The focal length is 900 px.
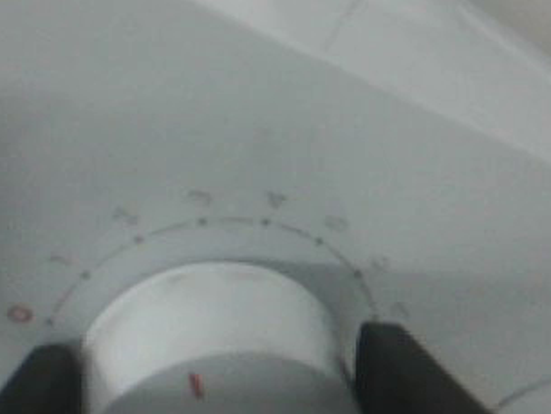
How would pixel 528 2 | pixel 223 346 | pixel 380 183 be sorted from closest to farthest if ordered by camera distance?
pixel 223 346
pixel 380 183
pixel 528 2

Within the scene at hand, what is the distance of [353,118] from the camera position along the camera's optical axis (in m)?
0.112

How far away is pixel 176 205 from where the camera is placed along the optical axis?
110 millimetres

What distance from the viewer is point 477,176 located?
122mm

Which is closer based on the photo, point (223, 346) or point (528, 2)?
point (223, 346)

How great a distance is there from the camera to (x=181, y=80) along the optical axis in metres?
0.103

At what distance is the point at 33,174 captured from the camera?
10.4cm

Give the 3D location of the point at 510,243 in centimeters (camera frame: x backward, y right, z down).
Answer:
(-12.9, 3.2, 0.5)

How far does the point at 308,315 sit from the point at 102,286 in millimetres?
26

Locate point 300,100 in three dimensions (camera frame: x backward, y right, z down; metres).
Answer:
(-0.109, 0.003, -0.013)

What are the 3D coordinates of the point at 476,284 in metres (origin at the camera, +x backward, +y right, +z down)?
(-0.131, 0.028, 0.011)

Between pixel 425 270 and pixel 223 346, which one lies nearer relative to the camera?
pixel 223 346

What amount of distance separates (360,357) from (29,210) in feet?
0.146

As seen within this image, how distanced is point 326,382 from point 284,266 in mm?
19

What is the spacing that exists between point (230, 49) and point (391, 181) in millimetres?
29

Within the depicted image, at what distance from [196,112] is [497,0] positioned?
0.639 feet

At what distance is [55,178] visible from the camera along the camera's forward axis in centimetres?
10.5

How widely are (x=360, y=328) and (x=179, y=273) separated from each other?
0.091 ft

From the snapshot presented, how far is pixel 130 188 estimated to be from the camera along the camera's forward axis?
0.109 m

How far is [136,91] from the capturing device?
4.04 inches

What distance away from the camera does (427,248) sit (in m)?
0.125

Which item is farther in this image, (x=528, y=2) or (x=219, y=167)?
(x=528, y=2)

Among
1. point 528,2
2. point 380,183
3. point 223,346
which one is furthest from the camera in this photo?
point 528,2
